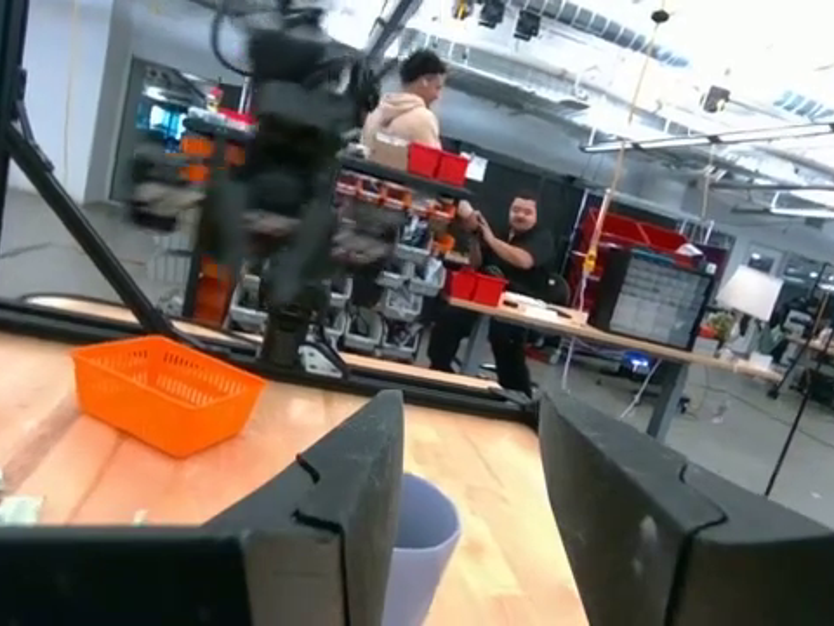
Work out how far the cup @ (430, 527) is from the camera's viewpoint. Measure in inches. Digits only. 13.4
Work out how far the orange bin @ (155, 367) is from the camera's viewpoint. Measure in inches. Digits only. 23.2
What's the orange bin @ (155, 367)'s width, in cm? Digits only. 16.1
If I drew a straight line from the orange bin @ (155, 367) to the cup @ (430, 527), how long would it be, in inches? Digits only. 15.0
